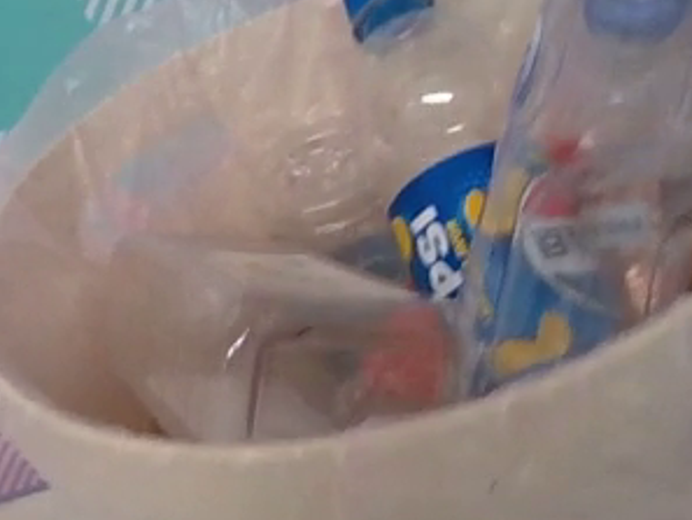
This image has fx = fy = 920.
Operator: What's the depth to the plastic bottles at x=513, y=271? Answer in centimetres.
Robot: Around 28.5 centimetres
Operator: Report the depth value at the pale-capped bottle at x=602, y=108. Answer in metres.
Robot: Around 0.308 metres
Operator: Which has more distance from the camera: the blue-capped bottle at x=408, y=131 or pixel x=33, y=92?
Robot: Pixel x=33, y=92
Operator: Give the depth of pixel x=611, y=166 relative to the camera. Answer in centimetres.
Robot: Around 30.5 centimetres
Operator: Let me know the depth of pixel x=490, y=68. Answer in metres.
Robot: Around 0.377 metres
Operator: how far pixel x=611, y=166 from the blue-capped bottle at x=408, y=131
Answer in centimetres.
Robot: Around 9.9 centimetres
